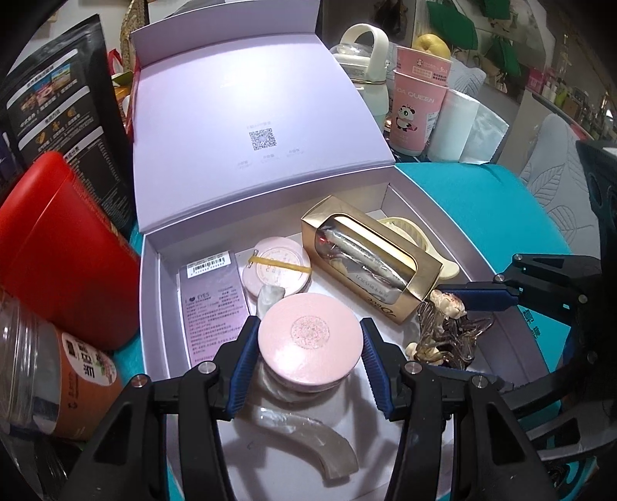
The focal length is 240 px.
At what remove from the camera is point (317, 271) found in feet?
0.62

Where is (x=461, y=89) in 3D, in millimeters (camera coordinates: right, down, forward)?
(345, -382, 335)

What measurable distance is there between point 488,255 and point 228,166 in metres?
0.27

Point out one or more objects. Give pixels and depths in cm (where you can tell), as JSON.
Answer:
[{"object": "open lavender cardboard gift box", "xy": [154, 292], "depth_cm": 13.7}, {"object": "purple printed rectangular packet", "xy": [216, 304], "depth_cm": 15.8}, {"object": "clear window", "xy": [370, 265]}, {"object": "QR code", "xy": [263, 139], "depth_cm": 16.9}, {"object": "yellow rubber band", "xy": [281, 263]}]

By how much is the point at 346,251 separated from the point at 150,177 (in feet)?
0.53

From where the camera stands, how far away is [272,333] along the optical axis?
10.3 centimetres

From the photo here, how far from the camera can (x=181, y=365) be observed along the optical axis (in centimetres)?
13.3

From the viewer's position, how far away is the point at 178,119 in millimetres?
156

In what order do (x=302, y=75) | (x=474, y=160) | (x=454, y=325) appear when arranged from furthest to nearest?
(x=474, y=160) → (x=302, y=75) → (x=454, y=325)

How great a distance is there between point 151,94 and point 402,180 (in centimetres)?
26.0

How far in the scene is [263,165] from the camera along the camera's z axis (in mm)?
167

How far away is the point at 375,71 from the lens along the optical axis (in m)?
0.20

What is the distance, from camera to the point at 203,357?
0.14 meters

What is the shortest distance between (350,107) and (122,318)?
27.2cm

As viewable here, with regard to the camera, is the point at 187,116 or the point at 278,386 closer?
the point at 278,386

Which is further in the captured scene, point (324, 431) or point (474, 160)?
point (474, 160)

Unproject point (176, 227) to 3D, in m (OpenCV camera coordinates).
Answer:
(-0.096, -0.025, 0.154)

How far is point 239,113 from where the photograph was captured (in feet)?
0.55
